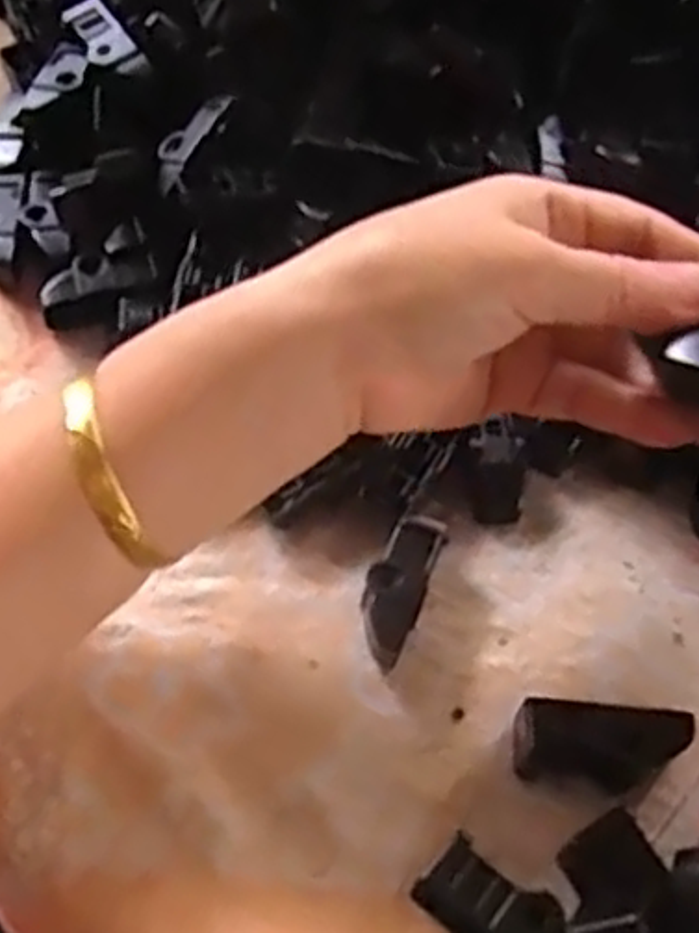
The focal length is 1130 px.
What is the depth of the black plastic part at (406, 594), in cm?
34.7
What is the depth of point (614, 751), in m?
0.32
